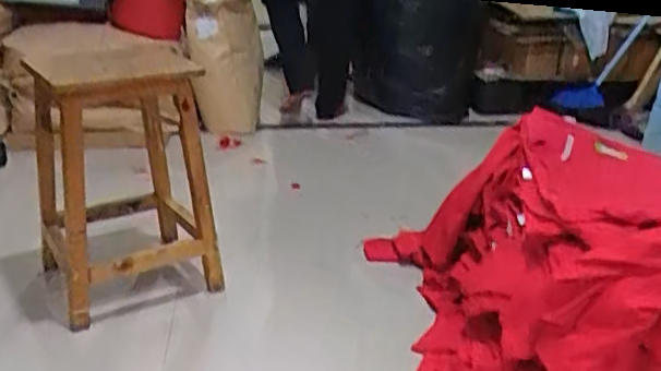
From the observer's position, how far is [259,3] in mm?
2392

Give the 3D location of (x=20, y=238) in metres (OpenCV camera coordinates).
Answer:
(-0.929, 0.158, 2.091)

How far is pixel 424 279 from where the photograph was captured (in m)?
1.624

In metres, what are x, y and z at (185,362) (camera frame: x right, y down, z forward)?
(-0.313, 0.384, 1.514)

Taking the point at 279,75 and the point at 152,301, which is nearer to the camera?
the point at 152,301

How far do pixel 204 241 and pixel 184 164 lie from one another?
0.178 metres

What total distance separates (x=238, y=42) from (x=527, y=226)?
4.508 feet

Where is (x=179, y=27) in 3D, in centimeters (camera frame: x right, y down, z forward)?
(-53.1, -55.4, 245.3)

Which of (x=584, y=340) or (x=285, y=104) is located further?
(x=285, y=104)

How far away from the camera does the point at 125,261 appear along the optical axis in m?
1.422

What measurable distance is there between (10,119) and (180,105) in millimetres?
1079

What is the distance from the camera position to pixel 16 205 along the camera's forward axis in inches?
83.39

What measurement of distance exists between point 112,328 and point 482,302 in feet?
2.493

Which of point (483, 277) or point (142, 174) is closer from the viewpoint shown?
point (483, 277)

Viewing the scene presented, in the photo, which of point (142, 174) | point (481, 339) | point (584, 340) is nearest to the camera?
point (584, 340)

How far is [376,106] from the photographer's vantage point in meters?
2.574

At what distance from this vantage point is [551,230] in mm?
1198

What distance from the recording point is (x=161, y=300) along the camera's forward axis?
1.533 metres

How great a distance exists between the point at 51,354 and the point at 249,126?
1.112 meters

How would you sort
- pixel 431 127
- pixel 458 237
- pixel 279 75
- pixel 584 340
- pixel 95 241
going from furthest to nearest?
pixel 279 75
pixel 431 127
pixel 458 237
pixel 95 241
pixel 584 340

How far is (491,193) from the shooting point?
1.429m

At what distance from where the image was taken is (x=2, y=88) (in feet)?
7.229

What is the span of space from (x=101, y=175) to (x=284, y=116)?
864 mm
